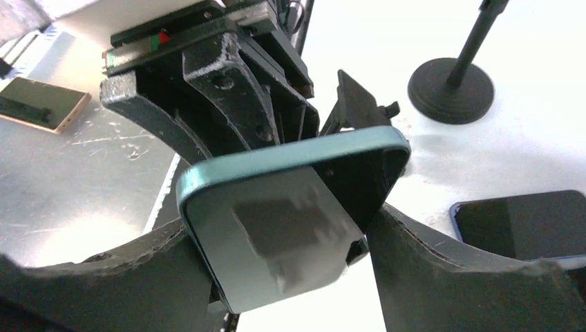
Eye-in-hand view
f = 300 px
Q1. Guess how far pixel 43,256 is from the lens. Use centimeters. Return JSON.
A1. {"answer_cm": 36.0}

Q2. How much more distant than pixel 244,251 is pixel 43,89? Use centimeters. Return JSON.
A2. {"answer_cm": 36.6}

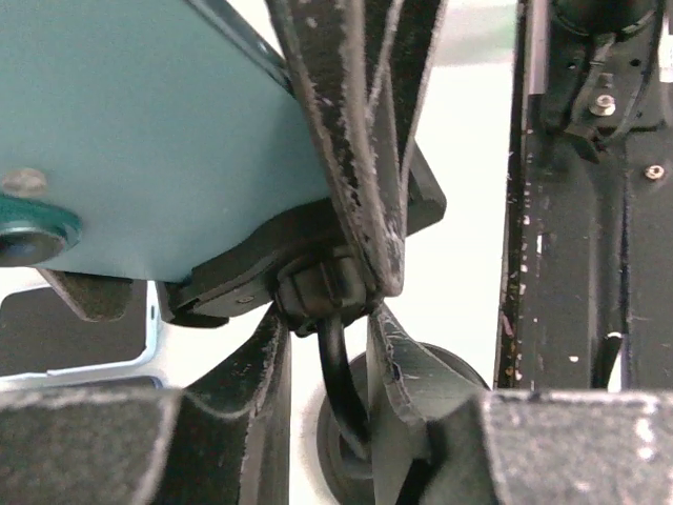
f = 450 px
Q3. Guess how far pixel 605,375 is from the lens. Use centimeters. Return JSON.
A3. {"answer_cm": 25.5}

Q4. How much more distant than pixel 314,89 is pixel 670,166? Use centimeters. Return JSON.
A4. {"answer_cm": 20.8}

